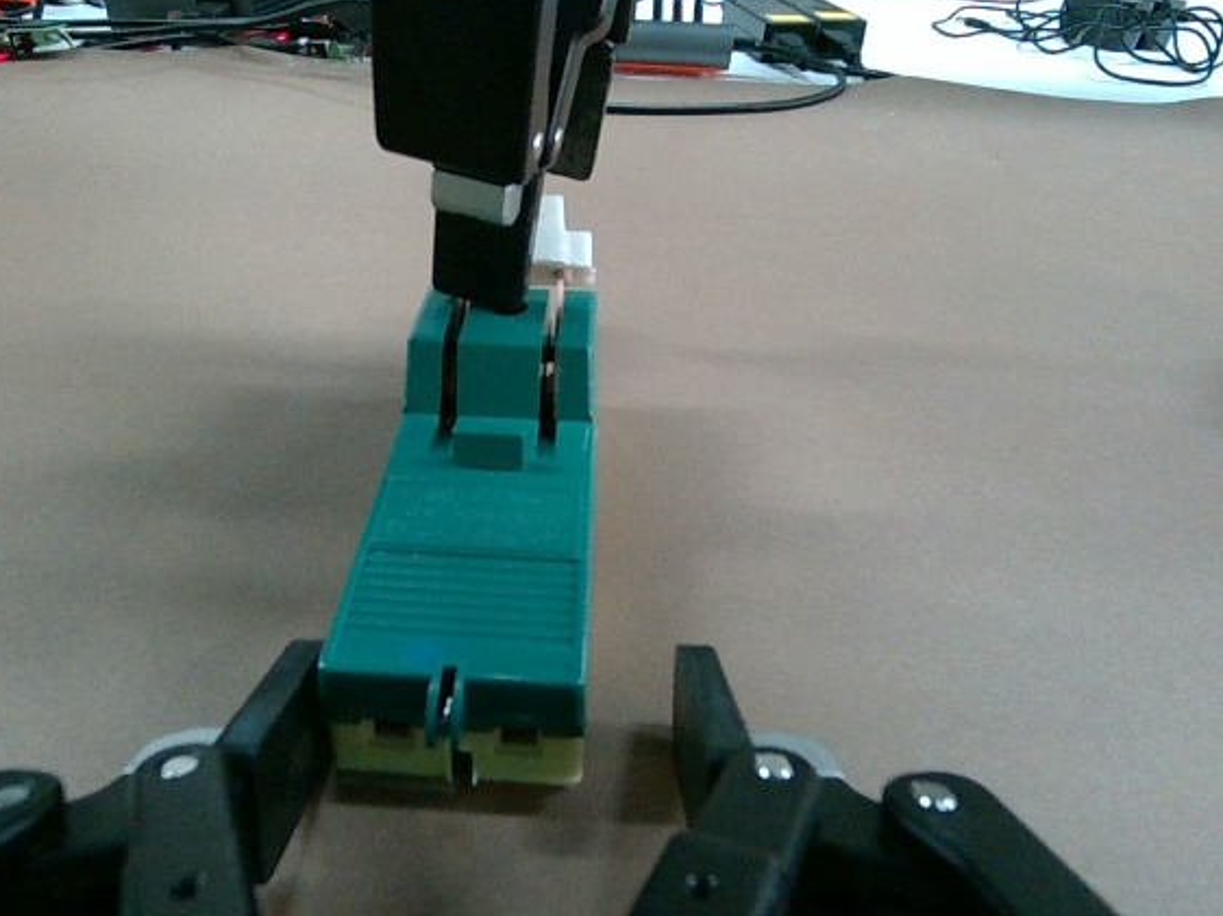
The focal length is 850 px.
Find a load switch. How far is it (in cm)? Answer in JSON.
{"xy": [479, 568], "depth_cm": 15.0}
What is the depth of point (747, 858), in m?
0.088
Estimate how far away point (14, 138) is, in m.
0.437
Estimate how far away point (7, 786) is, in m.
0.103
